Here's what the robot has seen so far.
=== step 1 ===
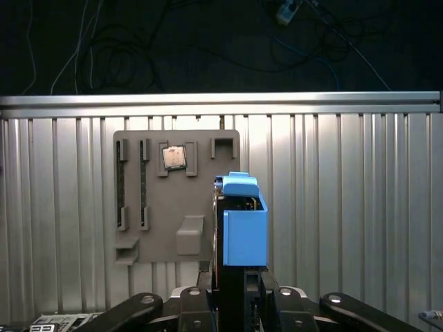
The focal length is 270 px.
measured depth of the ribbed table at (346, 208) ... 47 cm.
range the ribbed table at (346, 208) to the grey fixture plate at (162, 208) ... 31 cm.
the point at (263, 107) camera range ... 46 cm.
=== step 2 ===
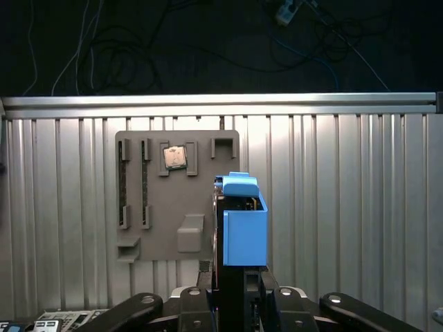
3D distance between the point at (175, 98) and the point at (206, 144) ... 9 cm.
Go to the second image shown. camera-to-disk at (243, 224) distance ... 13 cm.
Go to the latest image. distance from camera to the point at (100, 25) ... 128 cm.
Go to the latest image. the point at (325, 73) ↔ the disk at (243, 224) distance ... 139 cm.
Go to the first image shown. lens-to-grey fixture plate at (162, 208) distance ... 45 cm.
